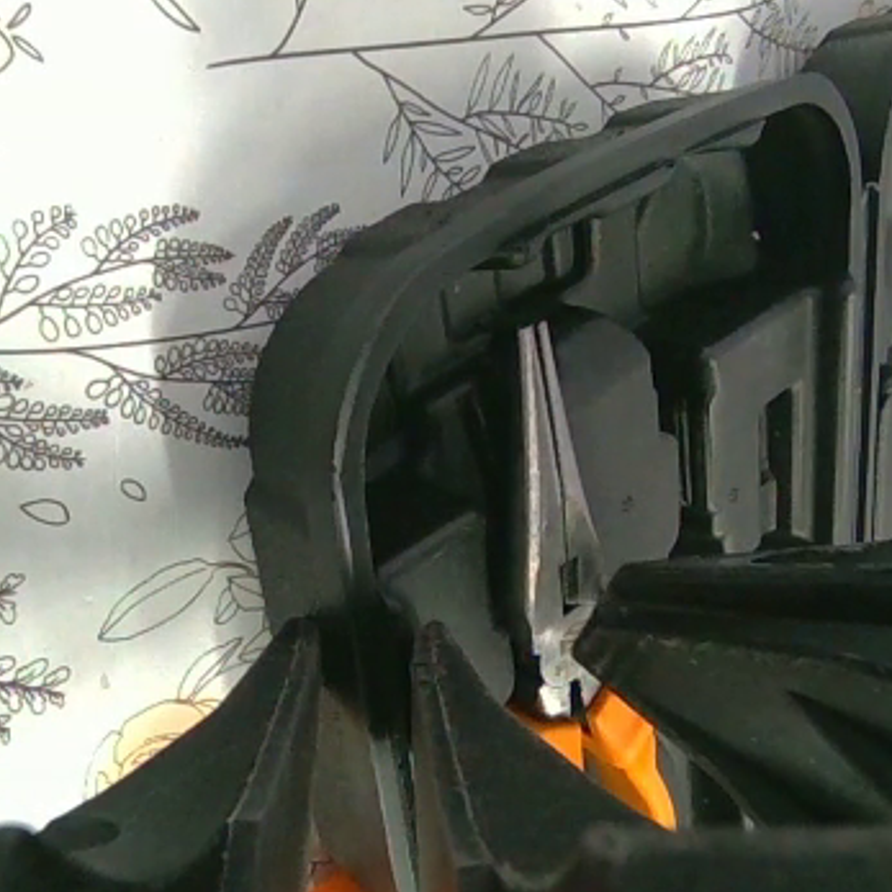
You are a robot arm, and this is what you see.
Q1. which way to nudge the arm for the black tool case @ (805,281), left or right
A1. right

Q2. In the direction the gripper is pointing, how far off is the black tool case @ (805,281)? Measure in millimeters. Number only.
A2. 88

